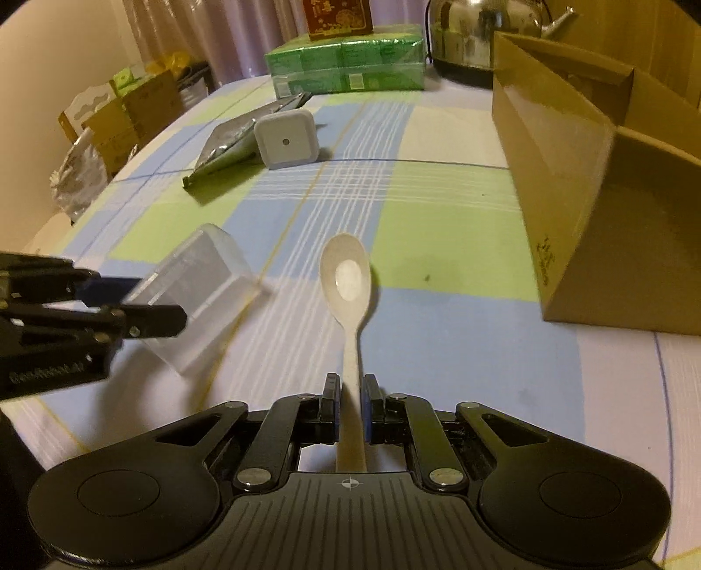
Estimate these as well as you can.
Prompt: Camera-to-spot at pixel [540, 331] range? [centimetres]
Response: It's 17.5 cm away.

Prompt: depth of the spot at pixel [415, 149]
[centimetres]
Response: Roughly 31.9 cm from the viewpoint.

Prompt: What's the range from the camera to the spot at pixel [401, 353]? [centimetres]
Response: It's about 18.1 cm away.

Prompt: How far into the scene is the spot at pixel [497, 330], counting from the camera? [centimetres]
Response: It's about 18.0 cm away.

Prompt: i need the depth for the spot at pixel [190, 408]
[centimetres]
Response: Maybe 17.5 cm.

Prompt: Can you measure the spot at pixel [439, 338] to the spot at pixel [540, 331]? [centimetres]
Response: Just about 6.5 cm.

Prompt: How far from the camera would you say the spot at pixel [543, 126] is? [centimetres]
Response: 16.1 cm or so.

